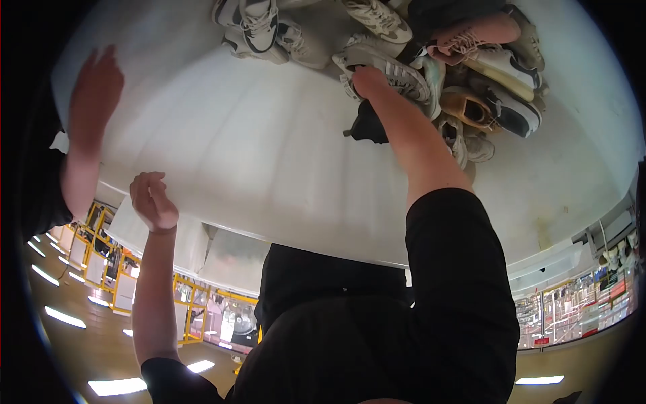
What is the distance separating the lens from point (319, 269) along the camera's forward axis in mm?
436

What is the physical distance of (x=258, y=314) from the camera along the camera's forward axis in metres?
0.51

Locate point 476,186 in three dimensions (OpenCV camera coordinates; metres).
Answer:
(0.552, -0.088, 0.690)

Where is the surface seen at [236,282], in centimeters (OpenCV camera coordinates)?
(-120.9, 87.0, 211.6)

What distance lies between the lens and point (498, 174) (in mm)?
622

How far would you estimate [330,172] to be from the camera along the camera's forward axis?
45.4cm

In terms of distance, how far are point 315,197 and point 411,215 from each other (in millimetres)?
210

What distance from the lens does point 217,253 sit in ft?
6.83

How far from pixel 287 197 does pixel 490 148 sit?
0.79m

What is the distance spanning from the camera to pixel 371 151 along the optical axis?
21.77 inches

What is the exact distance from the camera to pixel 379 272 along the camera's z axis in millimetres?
438

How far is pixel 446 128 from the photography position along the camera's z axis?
634 millimetres

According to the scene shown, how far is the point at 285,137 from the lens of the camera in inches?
16.76

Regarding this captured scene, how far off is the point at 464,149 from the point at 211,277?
2.66 m

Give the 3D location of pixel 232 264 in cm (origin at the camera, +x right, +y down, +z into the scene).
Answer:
(-123.4, 64.6, 209.3)
